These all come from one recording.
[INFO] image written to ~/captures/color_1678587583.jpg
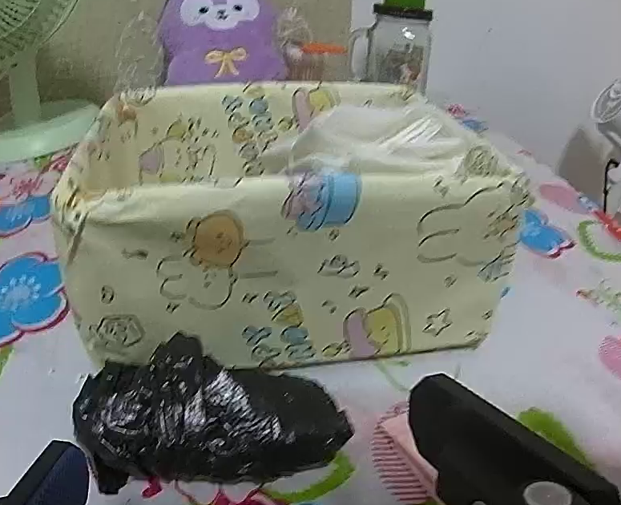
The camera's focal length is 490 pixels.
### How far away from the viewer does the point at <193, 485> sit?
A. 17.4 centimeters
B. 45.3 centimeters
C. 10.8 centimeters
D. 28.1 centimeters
A. 17.4 centimeters

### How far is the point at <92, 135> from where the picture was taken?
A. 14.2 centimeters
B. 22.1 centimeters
B. 22.1 centimeters

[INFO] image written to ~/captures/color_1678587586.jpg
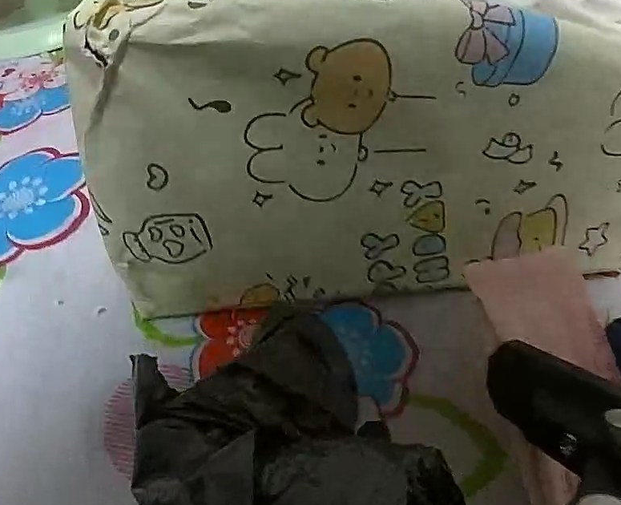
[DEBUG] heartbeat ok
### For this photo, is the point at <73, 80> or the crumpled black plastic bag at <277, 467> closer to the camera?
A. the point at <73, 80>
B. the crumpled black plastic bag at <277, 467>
B. the crumpled black plastic bag at <277, 467>

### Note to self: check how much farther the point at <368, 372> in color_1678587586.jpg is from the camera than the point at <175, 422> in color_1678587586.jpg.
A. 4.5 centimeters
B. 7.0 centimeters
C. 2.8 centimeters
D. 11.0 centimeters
B. 7.0 centimeters

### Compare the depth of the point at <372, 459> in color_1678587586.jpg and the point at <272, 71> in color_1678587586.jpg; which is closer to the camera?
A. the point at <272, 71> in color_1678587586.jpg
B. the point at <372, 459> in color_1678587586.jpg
B. the point at <372, 459> in color_1678587586.jpg

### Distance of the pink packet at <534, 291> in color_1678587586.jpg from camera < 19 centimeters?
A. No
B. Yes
B. Yes

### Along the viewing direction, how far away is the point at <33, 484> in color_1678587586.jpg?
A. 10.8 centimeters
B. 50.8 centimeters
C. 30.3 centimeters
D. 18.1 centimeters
A. 10.8 centimeters

